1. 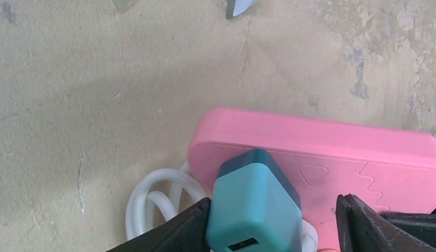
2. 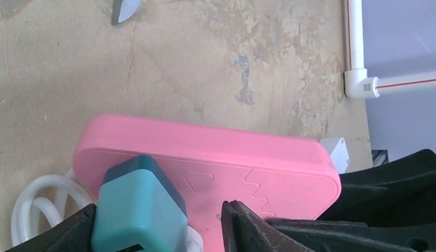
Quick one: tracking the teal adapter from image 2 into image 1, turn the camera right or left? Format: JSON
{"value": "right"}
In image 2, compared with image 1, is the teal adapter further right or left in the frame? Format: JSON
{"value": "left"}
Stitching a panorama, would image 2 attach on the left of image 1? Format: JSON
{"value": "no"}
